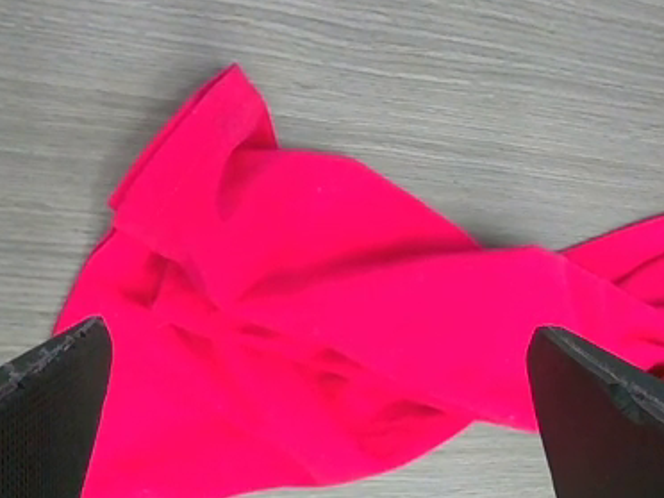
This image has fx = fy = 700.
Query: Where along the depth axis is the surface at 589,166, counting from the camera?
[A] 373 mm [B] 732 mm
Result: A
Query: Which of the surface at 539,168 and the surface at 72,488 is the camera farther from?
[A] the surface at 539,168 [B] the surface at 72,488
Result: A
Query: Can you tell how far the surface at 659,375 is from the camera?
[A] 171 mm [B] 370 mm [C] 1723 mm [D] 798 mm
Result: B
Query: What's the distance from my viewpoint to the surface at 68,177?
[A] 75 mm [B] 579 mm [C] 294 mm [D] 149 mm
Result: C
